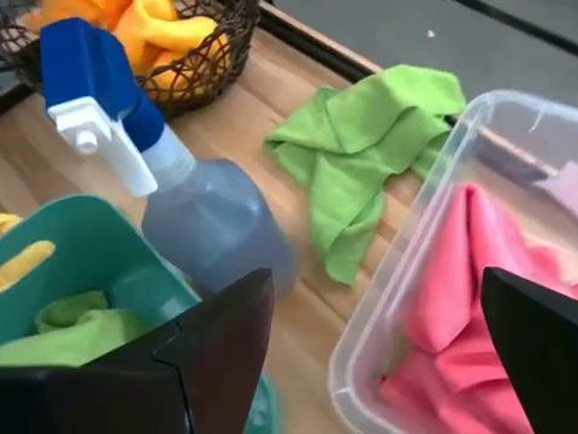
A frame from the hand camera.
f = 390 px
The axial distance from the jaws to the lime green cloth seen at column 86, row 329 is 133 mm.
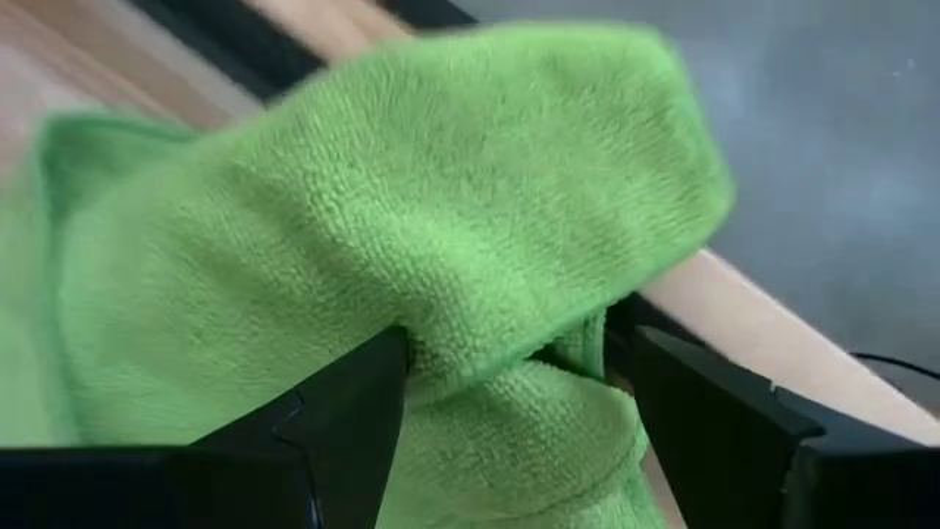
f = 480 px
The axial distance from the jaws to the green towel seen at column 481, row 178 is 10 mm.
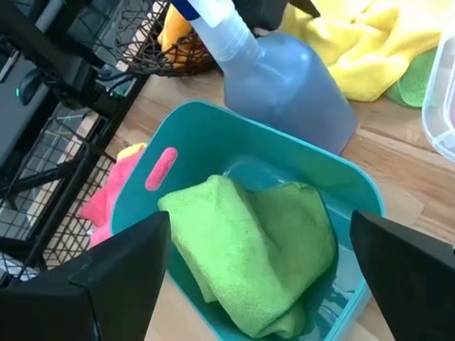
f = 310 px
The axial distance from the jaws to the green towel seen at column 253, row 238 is 156 mm.
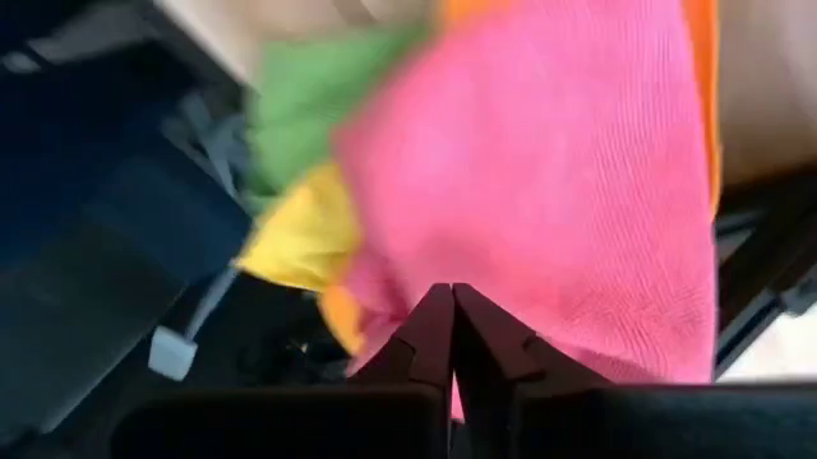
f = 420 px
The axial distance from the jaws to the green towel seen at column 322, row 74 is 133 mm.
